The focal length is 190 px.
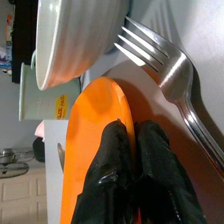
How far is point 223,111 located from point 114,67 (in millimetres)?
111

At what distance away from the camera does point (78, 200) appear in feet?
0.205

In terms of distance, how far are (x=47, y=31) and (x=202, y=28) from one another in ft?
0.641

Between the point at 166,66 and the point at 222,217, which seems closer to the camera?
the point at 222,217

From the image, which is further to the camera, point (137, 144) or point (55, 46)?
point (55, 46)

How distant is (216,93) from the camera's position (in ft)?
0.275

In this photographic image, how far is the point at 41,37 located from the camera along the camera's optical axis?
0.232m

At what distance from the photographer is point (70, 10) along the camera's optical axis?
0.103m

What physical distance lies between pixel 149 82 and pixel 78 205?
3.40 inches

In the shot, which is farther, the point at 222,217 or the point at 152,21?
the point at 152,21

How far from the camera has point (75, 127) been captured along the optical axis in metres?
0.245

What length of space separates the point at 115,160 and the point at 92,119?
136mm

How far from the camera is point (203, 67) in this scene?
90 mm

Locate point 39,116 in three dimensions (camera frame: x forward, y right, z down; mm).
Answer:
(261, -100, 7)

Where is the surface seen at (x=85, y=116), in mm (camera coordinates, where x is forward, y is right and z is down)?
(216, -30, 6)

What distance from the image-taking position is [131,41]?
14.1 cm

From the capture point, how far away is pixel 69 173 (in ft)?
0.833
